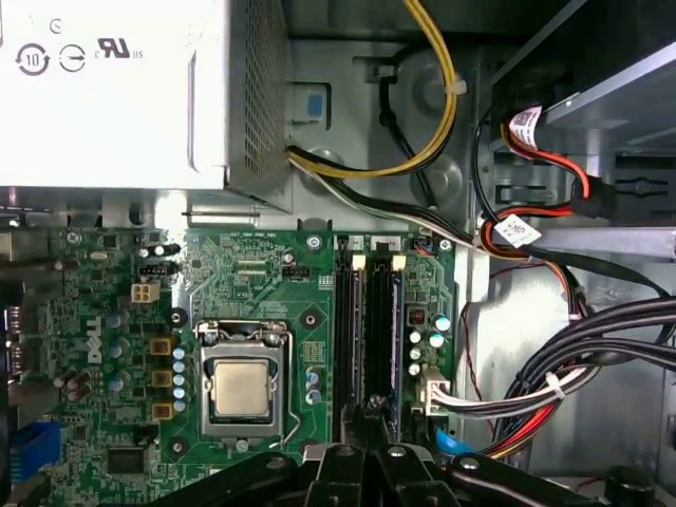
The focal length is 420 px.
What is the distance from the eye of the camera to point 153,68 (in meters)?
0.088

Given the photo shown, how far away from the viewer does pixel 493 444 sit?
0.191 metres

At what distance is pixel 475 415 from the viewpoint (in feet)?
0.649

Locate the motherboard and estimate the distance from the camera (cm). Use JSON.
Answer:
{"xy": [265, 275], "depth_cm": 23.4}

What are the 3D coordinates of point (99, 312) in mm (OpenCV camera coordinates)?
(-133, 30, 233)

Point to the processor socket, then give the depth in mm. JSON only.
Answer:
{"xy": [241, 386], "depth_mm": 231}

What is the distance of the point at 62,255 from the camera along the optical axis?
0.231 m

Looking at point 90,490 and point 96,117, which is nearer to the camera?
point 96,117

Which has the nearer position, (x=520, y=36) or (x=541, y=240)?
(x=541, y=240)

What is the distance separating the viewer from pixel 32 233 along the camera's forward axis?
220 millimetres

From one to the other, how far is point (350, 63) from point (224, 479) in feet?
0.715

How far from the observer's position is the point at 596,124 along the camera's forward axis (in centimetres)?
17.4

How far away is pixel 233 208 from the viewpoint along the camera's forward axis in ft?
0.767

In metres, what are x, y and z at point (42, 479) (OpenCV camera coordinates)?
(-0.167, 0.125, 0.235)

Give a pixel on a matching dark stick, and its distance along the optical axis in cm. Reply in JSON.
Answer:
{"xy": [382, 329], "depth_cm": 22.7}

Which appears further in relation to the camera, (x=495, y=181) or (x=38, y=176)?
(x=495, y=181)

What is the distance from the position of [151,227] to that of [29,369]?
0.105m

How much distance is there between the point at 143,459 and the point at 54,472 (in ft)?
0.170

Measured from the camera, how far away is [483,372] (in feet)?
0.835

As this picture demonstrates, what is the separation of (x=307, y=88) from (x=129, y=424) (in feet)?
0.714
